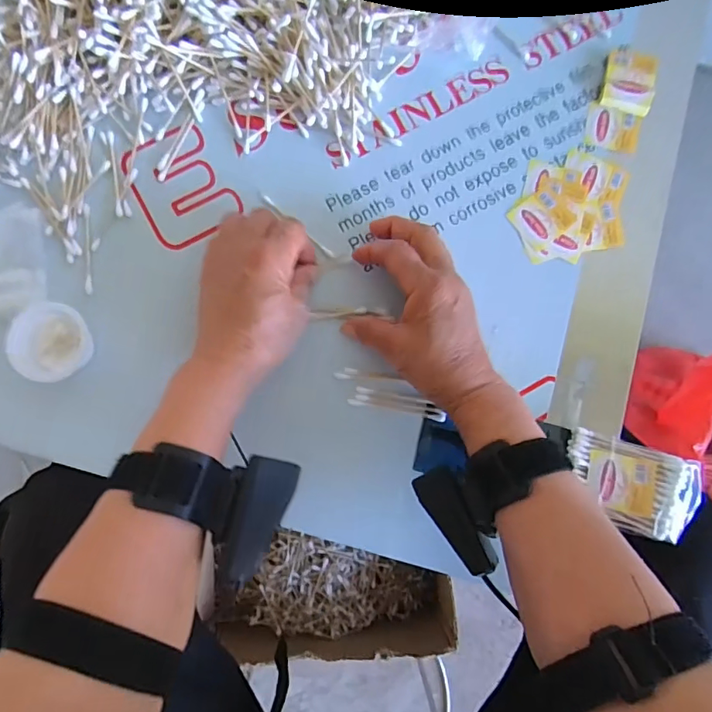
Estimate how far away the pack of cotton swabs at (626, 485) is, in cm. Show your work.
Edge pixels: (568, 456), (702, 496)
Actual span ≈ 10.0 cm
Span in pixels = √((702 − 568)² + (496 − 456)²) = 140 px
Focal length ≈ 480 px
Depth = focal length × actual span / span in pixels = 480 × 10.0 / 140 = 34.3 cm
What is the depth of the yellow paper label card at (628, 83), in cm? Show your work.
Edge pixels: (636, 51), (621, 111)
Actual span ≈ 5.2 cm
Span in pixels = √((636 − 621)² + (111 − 51)²) = 62 px
Depth = focal length × actual span / span in pixels = 480 × 5.2 / 62 = 40.3 cm
